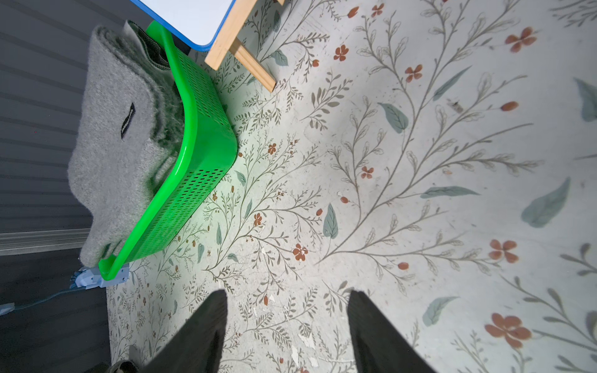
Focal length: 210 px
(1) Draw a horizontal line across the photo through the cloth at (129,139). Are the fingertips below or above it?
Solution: Below
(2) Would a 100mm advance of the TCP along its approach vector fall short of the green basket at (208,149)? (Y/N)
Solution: Y
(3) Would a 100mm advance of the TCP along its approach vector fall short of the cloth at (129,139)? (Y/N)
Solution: Y
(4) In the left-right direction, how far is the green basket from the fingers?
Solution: Left: 106mm
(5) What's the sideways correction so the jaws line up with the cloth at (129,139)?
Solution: Left: 216mm
